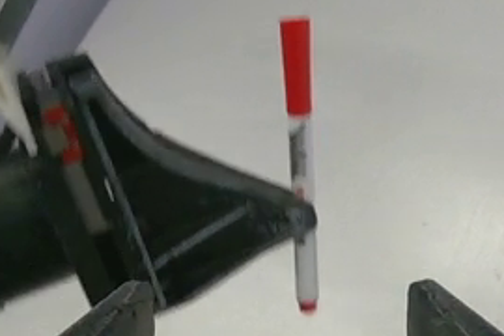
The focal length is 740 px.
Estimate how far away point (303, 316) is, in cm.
46.5
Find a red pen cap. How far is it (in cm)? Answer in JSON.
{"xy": [295, 30], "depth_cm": 29.0}
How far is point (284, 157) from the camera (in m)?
0.539
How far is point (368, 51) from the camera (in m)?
0.546
